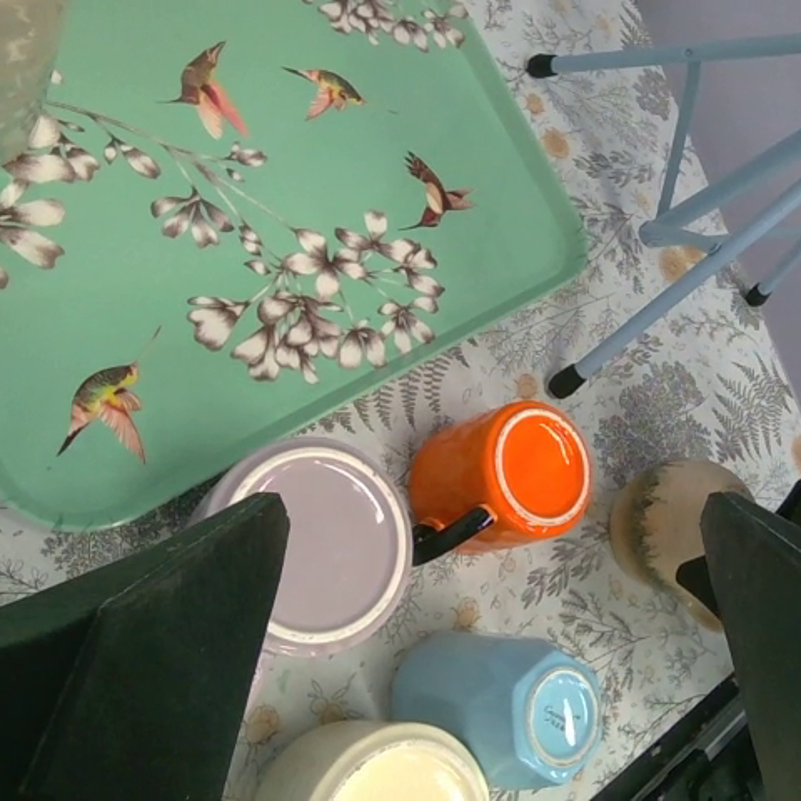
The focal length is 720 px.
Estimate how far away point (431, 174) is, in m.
0.533
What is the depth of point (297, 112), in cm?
47.9
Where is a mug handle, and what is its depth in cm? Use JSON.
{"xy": [434, 541], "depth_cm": 40.8}
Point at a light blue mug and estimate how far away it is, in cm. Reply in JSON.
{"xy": [493, 688], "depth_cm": 35.6}
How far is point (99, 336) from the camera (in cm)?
37.5
